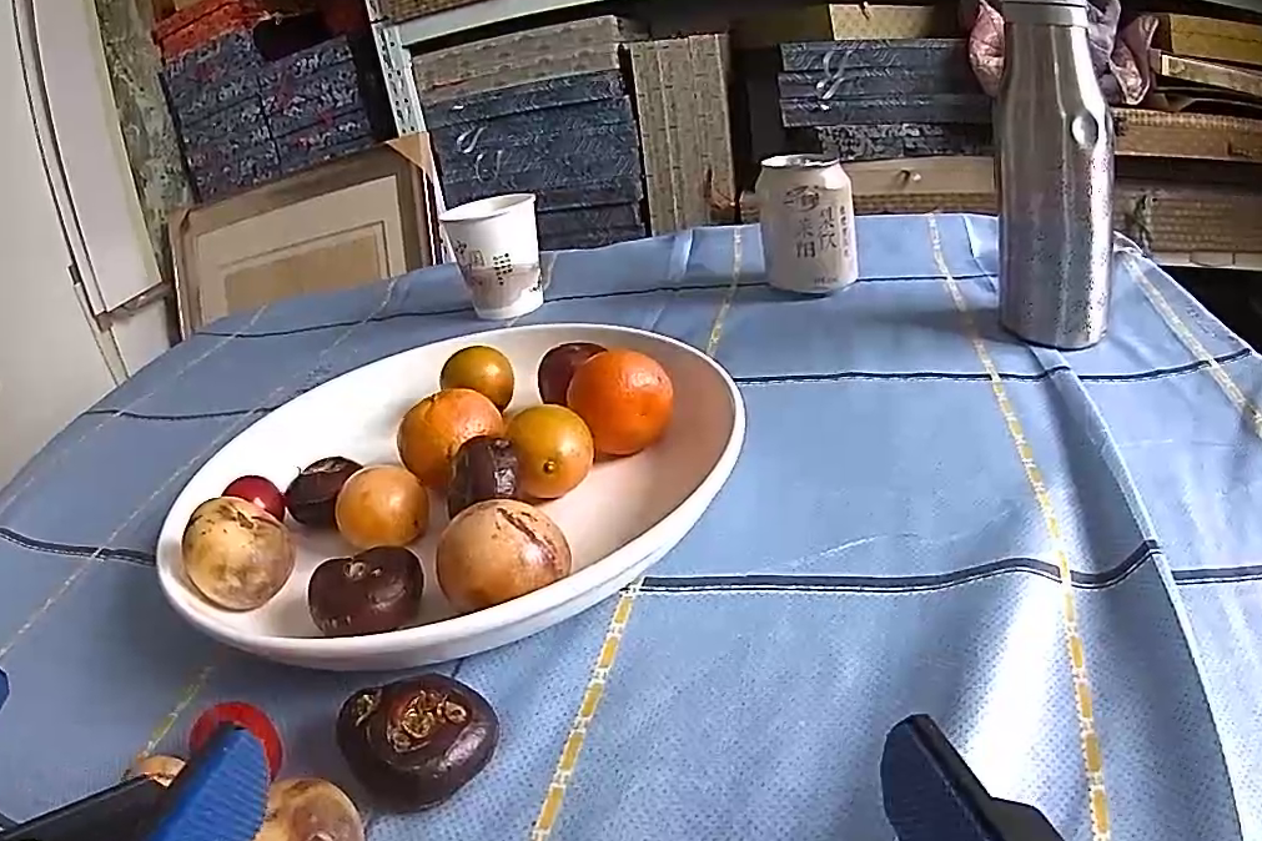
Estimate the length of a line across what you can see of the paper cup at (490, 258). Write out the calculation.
Actual size: about 6.0 cm
Edges: (457, 262), (539, 254)
Apparent size = sqrt((539 - 457)^2 + (262 - 254)^2) = 82 px
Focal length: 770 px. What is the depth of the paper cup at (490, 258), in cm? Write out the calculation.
Depth = focal length * actual size / apparent size = 770 * 6.0 / 82 = 56.3 cm
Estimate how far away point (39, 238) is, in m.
1.20
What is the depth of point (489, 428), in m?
0.33
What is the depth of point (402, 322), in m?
0.60
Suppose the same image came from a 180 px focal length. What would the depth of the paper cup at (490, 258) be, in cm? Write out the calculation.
Depth = focal length * actual size / apparent size = 180 * 6.0 / 82 = 13.2 cm
